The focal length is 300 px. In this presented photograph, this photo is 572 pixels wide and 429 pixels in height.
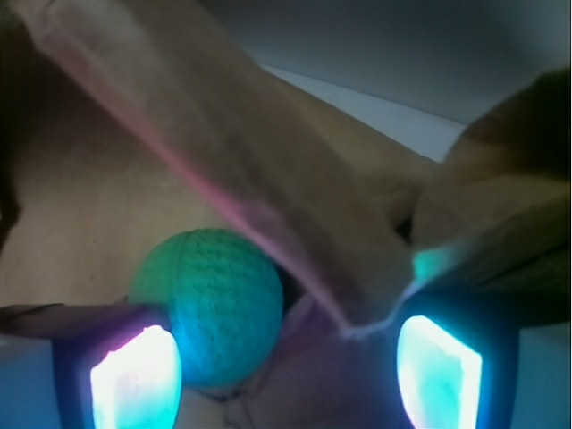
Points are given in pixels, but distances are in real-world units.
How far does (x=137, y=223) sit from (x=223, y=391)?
0.06 m

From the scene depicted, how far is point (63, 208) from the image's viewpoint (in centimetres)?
9.3

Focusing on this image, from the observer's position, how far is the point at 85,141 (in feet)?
0.30

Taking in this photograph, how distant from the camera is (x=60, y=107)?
91mm

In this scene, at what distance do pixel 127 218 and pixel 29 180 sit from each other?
0.04 meters

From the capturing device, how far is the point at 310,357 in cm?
9.1

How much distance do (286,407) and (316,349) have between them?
0.84 inches

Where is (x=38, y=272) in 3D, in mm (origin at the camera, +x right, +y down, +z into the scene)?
(-78, 18, 93)

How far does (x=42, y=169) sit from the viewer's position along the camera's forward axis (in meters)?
0.09

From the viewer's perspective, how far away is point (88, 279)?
93 millimetres

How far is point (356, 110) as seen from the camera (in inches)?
3.57

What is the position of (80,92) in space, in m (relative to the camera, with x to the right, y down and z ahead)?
(-0.062, -0.041, 0.091)

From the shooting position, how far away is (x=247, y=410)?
93 millimetres

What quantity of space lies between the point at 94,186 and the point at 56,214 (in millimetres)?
16

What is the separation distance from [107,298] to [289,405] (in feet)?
0.22

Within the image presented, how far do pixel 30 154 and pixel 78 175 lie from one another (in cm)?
1.9

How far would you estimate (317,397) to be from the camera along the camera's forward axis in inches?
3.60

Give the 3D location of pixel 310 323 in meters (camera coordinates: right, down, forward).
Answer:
(0.012, 0.032, 0.091)
